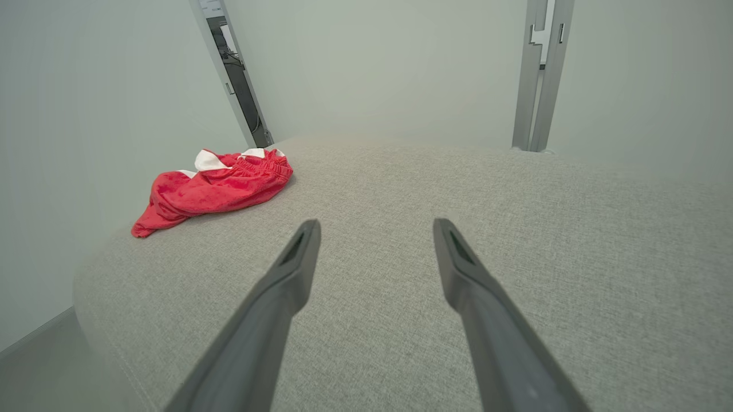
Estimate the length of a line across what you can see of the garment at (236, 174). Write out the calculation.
Physical span ≈ 20.2 cm
Edges: (149, 200), (287, 160)
Span in the image = √((287 − 149)² + (200 − 160)²) = 144 px
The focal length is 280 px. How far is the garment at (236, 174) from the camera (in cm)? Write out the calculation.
Depth = focal length × physical span / span in the image = 280 × 20.2 / 144 = 39.3 cm
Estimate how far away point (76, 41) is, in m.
0.62
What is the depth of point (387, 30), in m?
0.73
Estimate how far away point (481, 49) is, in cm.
63.4
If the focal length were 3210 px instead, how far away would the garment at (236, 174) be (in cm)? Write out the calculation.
Depth = focal length × physical span / span in the image = 3210 × 20.2 / 144 = 450.3 cm
